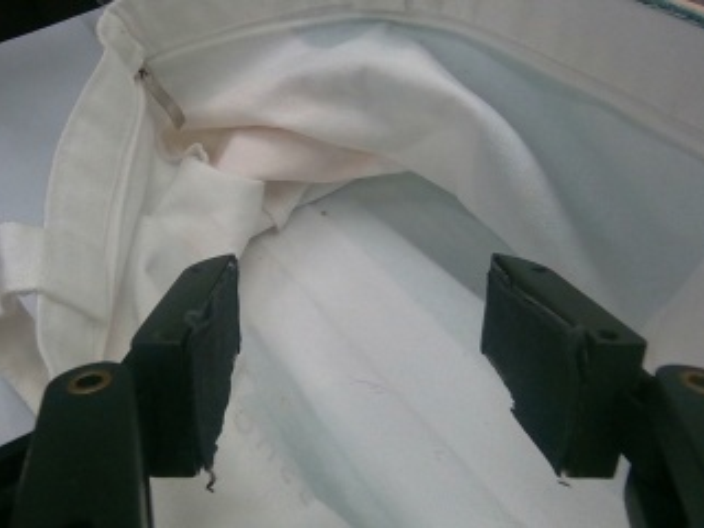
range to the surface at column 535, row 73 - 177 millimeters
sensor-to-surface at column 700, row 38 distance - 130 millimeters
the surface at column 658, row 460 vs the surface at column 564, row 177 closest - the surface at column 658, row 460
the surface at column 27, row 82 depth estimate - 363 millimeters
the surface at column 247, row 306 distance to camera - 228 millimeters
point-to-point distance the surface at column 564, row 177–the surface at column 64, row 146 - 186 millimeters
